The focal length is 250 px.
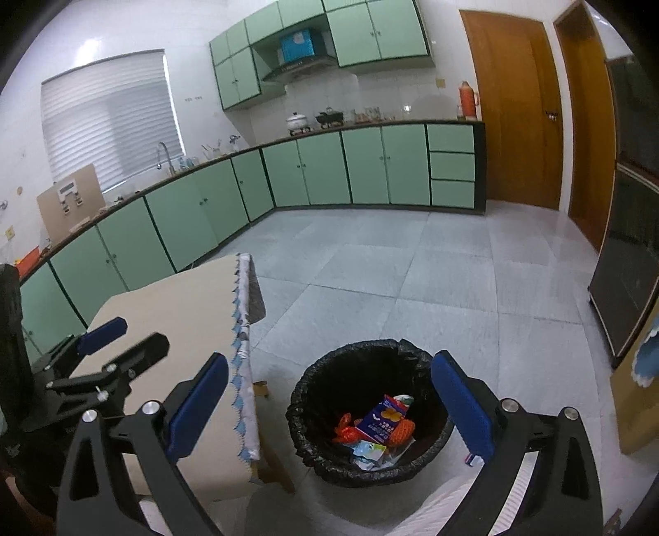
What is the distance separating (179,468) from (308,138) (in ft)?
7.905

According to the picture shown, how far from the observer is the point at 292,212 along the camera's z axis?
258.0cm

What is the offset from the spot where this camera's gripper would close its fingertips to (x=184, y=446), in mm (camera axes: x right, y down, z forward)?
(-52, 22, -65)

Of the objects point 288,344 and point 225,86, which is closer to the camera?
point 288,344

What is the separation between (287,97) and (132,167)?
1.864 meters

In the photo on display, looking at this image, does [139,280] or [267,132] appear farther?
[267,132]

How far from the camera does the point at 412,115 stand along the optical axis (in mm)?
1967

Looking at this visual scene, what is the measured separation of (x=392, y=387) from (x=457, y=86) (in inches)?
98.00

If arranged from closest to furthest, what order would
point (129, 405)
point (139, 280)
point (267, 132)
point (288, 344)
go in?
point (129, 405) → point (288, 344) → point (139, 280) → point (267, 132)

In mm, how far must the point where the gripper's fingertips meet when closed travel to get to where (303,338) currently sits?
960

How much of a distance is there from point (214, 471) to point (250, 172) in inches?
100.94

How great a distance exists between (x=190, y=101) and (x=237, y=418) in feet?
9.947

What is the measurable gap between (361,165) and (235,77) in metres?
1.828

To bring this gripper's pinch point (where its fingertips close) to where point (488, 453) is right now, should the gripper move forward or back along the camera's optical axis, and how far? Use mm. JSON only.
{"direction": "back", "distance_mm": 73}

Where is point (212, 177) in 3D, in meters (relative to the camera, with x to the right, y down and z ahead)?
(-1.027, -0.905, 1.910)

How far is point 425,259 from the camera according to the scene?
1394 millimetres

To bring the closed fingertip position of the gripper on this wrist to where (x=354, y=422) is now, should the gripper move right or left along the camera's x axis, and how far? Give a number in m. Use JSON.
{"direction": "right", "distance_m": 0.062}

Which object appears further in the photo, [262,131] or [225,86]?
[262,131]

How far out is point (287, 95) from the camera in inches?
92.13

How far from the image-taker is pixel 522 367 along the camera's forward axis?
68.9cm

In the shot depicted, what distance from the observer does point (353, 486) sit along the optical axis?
34.7cm

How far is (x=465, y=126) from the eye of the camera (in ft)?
4.641

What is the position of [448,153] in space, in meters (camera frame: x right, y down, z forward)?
(0.902, -0.970, 1.605)

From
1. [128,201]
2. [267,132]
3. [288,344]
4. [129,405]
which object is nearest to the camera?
[129,405]

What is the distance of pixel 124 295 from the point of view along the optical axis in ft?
2.020

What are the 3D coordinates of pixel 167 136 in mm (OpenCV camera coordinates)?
(-1637, -1452, 1834)

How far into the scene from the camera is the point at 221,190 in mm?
2027
